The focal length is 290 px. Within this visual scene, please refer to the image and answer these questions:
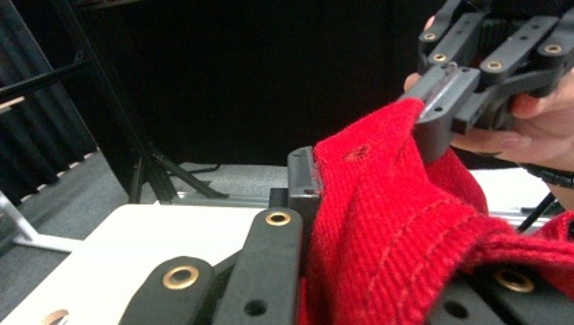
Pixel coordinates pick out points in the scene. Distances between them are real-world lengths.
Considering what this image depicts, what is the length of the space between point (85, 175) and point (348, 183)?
2509 mm

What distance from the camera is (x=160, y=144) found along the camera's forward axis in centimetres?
153.5

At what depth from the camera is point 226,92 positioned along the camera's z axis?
4.101ft

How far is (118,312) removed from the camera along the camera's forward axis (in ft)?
1.328

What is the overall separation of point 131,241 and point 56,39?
1090 mm

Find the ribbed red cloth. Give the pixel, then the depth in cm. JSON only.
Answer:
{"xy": [405, 224], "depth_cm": 6.1}

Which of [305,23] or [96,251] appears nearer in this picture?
[96,251]

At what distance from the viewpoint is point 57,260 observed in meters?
1.418

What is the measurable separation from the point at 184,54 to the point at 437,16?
121.2 centimetres

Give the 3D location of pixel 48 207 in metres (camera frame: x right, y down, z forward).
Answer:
(-1.508, 0.283, 1.837)

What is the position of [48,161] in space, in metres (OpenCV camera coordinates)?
(-1.683, -0.009, 2.051)

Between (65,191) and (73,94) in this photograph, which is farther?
(65,191)

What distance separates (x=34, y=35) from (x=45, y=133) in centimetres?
120.5

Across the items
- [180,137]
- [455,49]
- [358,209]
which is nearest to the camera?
[358,209]

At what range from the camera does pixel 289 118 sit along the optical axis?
4.045 ft

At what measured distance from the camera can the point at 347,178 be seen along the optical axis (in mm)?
86

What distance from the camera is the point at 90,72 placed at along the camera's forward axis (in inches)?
48.40

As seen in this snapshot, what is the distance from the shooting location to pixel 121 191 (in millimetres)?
1859
